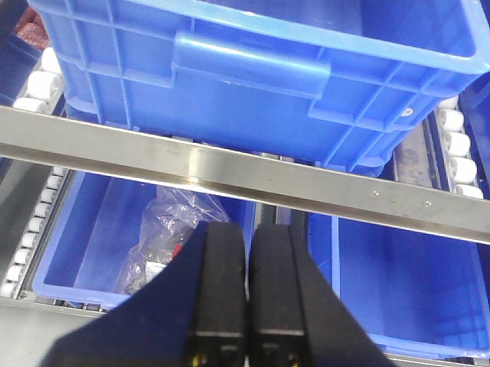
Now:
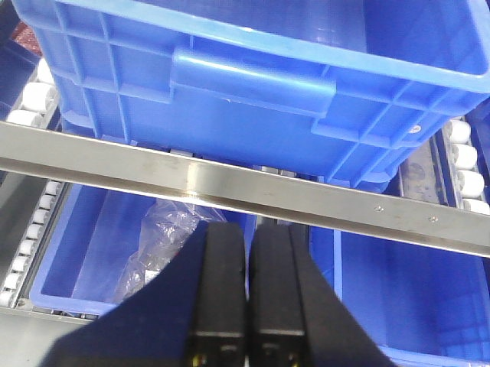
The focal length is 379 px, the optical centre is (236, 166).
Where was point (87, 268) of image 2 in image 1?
[89, 261]
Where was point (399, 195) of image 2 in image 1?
[393, 179]
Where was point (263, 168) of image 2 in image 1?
[263, 154]
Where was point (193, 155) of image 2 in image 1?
[194, 141]
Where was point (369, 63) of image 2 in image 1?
[362, 45]
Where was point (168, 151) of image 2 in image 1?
[170, 136]
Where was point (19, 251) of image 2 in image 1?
[21, 244]
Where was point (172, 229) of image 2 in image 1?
[172, 222]
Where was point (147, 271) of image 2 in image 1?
[148, 263]
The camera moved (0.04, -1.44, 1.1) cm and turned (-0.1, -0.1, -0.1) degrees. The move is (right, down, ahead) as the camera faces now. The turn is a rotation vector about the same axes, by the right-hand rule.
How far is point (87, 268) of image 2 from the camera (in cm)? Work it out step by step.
Match in image 1: (89, 261)
Lens distortion: small
With the camera's turn undone = (89, 261) rotated by (0.1, 0.1, 0.1) degrees = (90, 260)
Shift in y = 260 - 268 = -8 px, too small to triangulate
Depth by eye ≈ 77.6 cm
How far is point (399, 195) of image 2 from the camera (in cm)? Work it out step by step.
Match in image 1: (393, 179)
Lens distortion: small
With the camera's turn undone = (393, 179) rotated by (0.1, 0.1, 0.1) degrees = (394, 179)
Shift in y = 179 - 195 = -16 px
Pixels from centre = 179 - 166 = 13 px
Depth = (focal length × move down - pixels from centre × move ahead) / shift = (379 × (-1.44) - 13 × 1.1) / (-16) = (-545.76 - 14.3) / (-16) = -560.06 / (-16) = 35.0 cm
